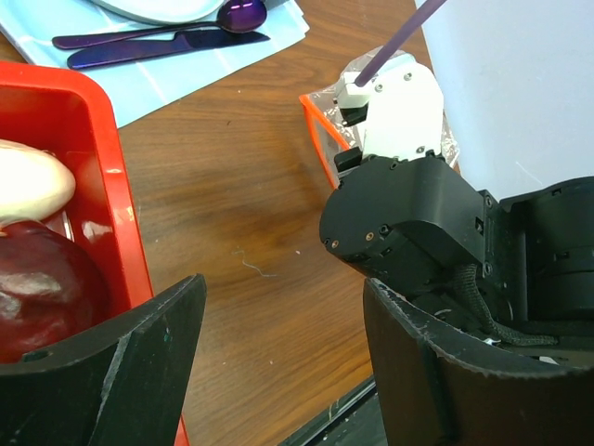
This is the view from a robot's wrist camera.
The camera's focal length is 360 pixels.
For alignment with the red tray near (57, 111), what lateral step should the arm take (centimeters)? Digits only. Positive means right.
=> -13
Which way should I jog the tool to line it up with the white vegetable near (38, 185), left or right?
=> left
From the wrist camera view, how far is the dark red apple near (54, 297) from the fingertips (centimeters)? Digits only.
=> 11
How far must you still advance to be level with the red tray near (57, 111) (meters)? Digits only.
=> 0.11
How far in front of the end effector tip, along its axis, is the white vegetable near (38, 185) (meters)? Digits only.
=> 0.07
